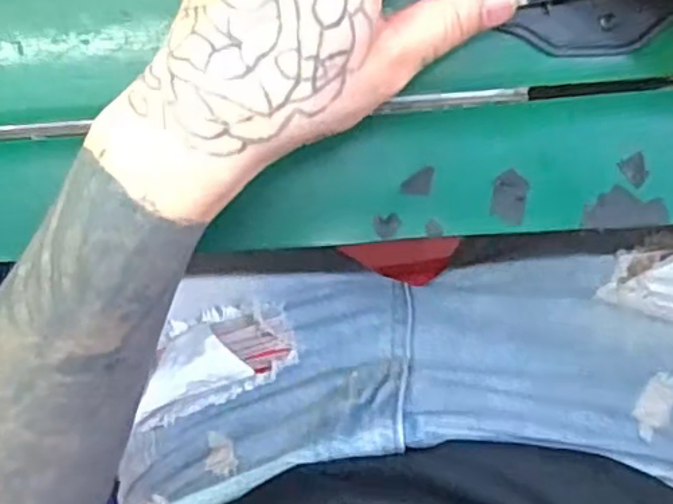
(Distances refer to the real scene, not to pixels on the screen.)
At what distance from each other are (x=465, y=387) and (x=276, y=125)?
0.252 metres

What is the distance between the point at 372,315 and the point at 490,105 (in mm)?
206

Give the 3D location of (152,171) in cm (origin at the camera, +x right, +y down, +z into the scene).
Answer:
(-5.9, -2.6, 23.2)

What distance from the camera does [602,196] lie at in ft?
0.987

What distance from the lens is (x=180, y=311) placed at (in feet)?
1.593

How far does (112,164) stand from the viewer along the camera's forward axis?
0.776 feet

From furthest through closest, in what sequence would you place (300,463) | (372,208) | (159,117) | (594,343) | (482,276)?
(482,276) > (594,343) > (300,463) > (372,208) > (159,117)

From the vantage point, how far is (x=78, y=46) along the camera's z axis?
0.965 feet

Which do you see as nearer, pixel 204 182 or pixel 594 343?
pixel 204 182

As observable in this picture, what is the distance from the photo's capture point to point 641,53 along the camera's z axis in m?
0.297

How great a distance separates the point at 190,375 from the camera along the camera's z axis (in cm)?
45.9

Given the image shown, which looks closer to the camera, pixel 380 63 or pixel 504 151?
pixel 380 63

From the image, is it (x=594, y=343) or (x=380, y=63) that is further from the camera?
(x=594, y=343)

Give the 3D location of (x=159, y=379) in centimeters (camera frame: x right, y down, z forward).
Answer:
(-11.2, 7.7, 46.5)

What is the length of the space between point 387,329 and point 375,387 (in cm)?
5.5

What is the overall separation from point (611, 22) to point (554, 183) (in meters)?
0.064

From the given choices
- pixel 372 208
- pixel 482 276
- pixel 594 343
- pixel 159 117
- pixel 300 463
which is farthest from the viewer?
pixel 482 276

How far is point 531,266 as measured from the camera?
500mm

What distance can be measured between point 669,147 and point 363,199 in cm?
11.4

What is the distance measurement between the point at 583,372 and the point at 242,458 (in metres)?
0.197

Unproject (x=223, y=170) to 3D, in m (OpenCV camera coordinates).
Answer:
(-0.036, -0.026, 0.232)

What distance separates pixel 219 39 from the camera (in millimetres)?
230

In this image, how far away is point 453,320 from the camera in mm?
472
